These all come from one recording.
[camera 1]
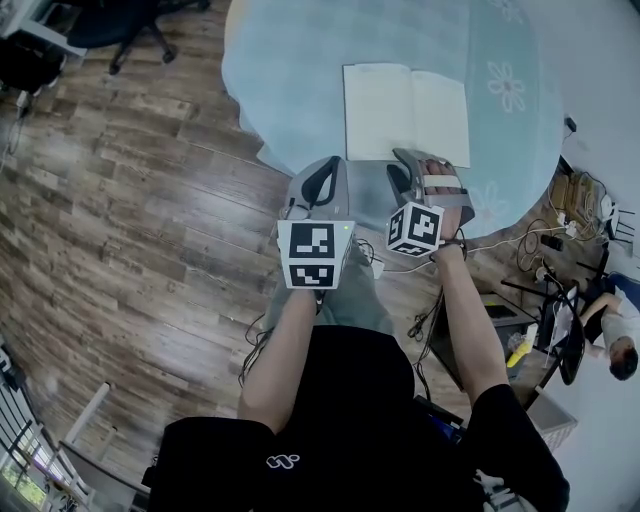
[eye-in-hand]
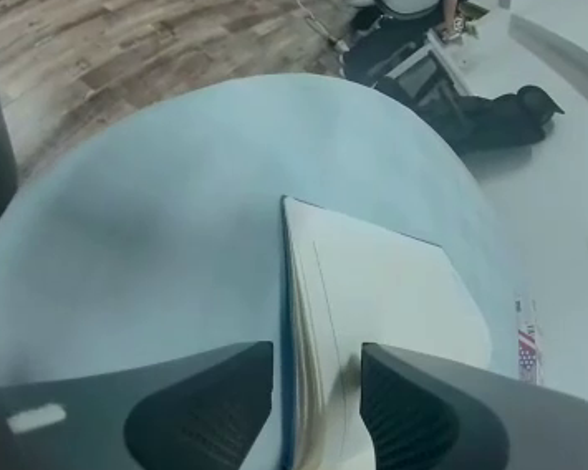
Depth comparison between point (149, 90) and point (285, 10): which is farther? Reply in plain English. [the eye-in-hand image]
Looks like point (285, 10).
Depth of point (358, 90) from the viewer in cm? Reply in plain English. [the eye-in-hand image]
Roughly 27.1 centimeters from the viewpoint.
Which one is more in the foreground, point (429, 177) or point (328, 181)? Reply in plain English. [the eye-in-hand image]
Should be point (328, 181).
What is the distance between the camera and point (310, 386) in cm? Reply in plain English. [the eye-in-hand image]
Looks like 12.5 centimeters.
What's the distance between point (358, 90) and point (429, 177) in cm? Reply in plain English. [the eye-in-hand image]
15.3 centimeters
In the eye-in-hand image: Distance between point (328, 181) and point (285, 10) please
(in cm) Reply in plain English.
roughly 238.2 centimeters
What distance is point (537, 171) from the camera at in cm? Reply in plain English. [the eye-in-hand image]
It's roughly 81.1 centimeters from the lens.
